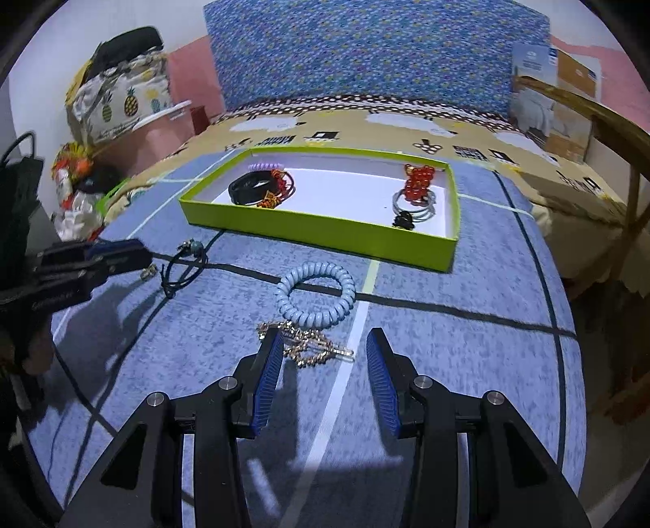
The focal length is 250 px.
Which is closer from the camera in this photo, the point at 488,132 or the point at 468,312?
the point at 468,312

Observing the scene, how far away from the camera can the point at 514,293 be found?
153 millimetres

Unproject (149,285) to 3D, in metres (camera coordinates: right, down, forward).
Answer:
(-0.162, 0.012, 0.193)

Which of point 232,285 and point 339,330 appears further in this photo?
point 232,285

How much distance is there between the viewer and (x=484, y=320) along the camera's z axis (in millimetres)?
143

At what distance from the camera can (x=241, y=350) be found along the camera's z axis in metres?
0.15

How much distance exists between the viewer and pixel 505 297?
15.2cm

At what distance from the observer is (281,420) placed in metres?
0.12

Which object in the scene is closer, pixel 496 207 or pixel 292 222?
pixel 292 222

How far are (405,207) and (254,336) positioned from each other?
0.18 meters

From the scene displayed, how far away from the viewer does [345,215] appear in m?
0.23

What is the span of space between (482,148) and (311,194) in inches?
25.28

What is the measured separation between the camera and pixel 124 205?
23.53 inches

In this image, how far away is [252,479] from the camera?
9.1 centimetres

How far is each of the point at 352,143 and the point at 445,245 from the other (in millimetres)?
530

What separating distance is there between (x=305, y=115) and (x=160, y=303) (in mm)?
971

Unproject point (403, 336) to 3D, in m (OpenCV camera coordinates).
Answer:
(0.049, 0.039, 0.145)

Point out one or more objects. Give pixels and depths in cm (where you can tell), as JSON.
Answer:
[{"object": "light blue spiral tie", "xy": [314, 294]}, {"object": "mat", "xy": [447, 345], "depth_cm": 13.6}, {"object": "gold hair clip", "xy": [309, 347], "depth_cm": 14.5}]
